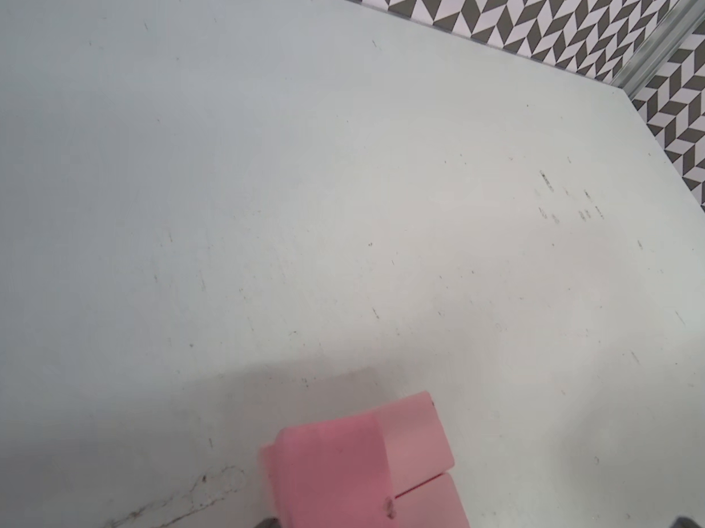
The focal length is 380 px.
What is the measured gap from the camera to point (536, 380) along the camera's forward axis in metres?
0.198

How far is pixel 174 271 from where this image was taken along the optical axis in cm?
17.7

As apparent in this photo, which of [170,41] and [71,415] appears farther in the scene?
[170,41]

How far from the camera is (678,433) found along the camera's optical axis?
0.208 metres

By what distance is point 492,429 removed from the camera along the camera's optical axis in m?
0.174

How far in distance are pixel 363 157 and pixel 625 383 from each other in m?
0.222

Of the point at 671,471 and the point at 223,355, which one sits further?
the point at 671,471

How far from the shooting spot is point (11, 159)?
18.5cm

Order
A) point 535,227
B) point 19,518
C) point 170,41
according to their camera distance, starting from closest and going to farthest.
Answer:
point 19,518 < point 170,41 < point 535,227

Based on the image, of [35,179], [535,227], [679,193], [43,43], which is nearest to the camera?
[35,179]

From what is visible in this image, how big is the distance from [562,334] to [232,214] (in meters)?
0.197

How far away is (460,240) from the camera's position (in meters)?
0.239

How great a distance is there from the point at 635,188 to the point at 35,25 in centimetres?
46.5

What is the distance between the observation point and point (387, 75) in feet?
1.007

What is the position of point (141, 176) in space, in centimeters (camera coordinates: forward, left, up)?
(19.7, 8.2, 3.1)

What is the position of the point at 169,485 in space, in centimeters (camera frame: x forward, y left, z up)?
(13.6, 5.6, -6.7)

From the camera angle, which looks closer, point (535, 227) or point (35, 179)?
point (35, 179)

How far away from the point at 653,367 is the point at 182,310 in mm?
297

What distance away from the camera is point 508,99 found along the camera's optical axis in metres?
0.362

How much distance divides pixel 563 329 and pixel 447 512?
0.155 meters

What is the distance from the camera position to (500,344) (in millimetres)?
204

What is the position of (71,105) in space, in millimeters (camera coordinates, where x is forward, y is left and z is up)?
(207, 108, 58)

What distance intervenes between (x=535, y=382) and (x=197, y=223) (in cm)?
18.2
